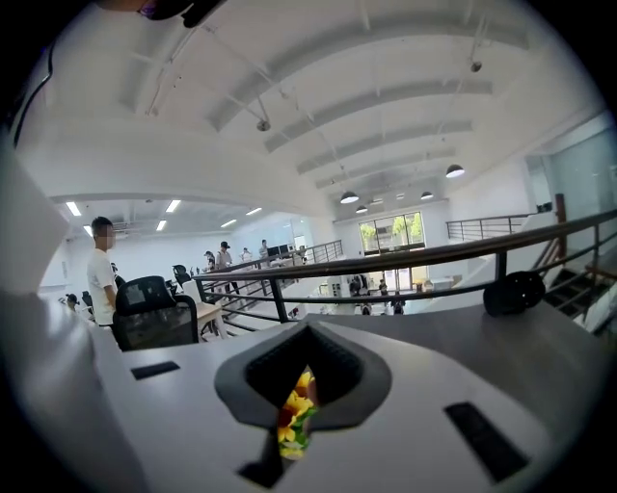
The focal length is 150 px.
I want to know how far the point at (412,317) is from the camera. Approx. 1.7 feet.
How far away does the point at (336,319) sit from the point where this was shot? Approx. 2.3 feet.
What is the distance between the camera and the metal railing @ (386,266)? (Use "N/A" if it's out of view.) Approx. 2.2 feet.
